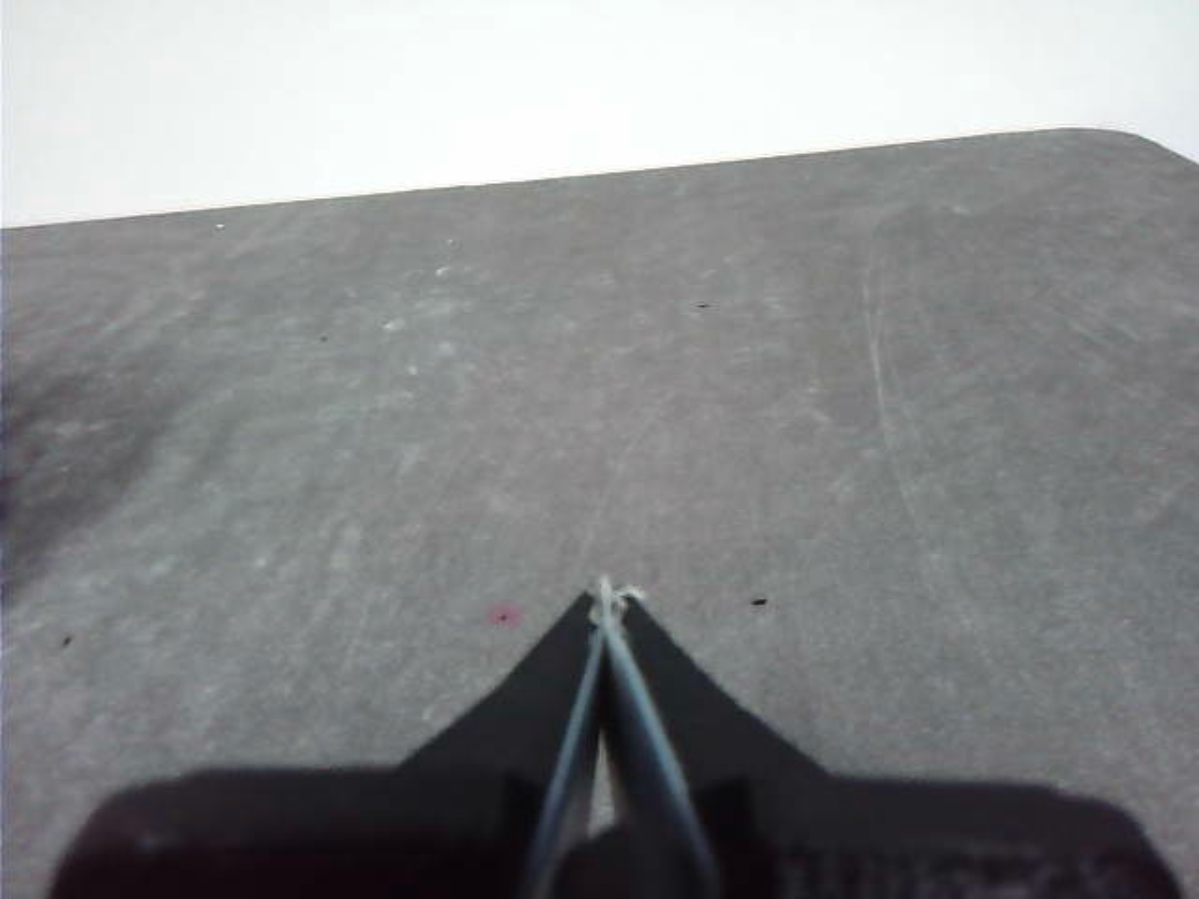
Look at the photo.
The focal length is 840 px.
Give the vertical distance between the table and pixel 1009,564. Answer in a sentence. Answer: Its height is 0.0 cm.
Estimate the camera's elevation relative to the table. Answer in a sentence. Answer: The camera is at 20.9 cm.
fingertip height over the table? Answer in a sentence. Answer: The tips are 11.3 cm up.
